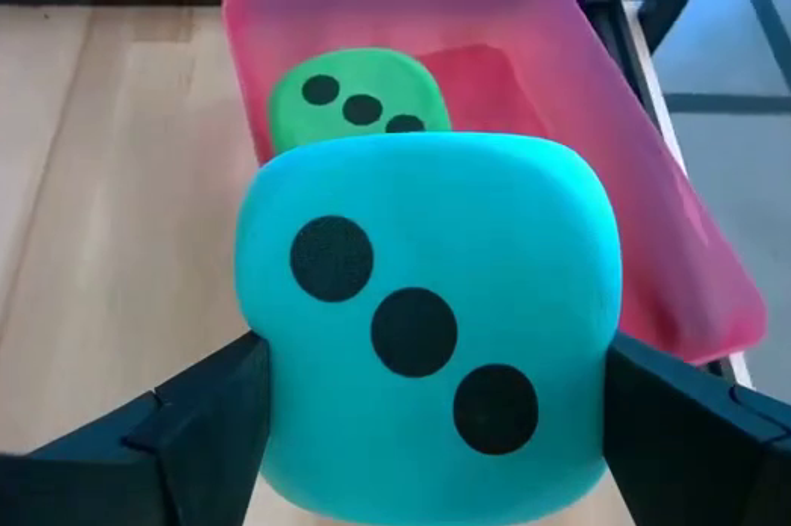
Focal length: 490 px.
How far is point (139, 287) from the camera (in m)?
0.265
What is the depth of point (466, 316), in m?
0.092
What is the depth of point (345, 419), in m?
0.095
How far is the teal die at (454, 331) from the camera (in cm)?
9.3
